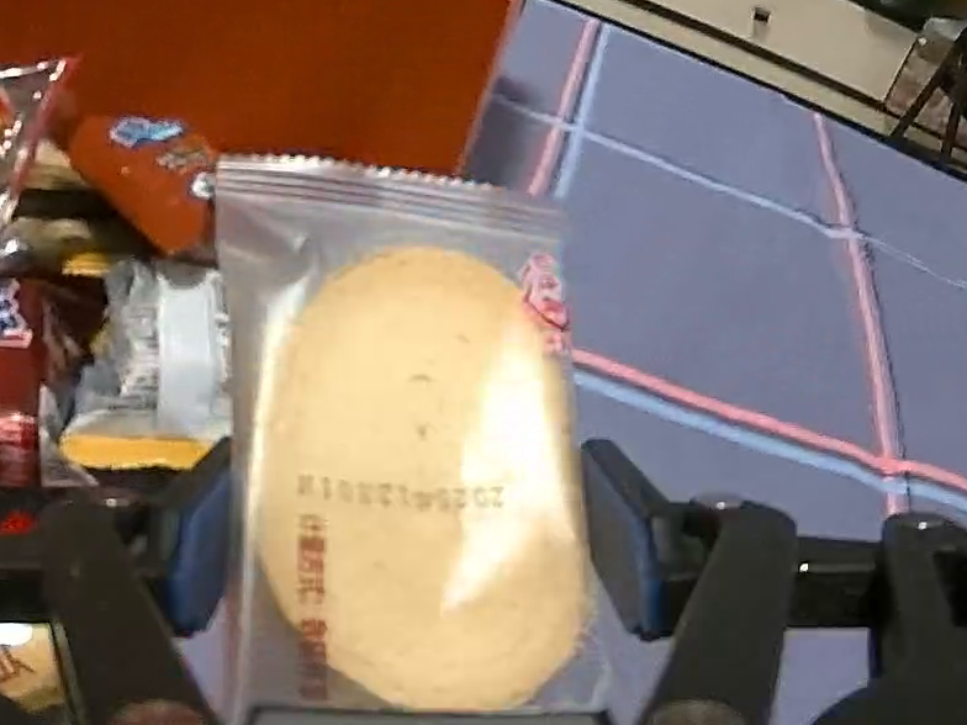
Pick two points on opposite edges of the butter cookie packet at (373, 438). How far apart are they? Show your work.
True size ≈ 4.9 cm
Edge pixels: (234, 441), (572, 434)
Size in the image = √((572 - 234)² + (441 - 434)²) = 338 px
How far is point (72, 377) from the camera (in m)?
0.227
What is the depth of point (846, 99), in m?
1.553
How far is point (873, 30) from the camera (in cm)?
147.1
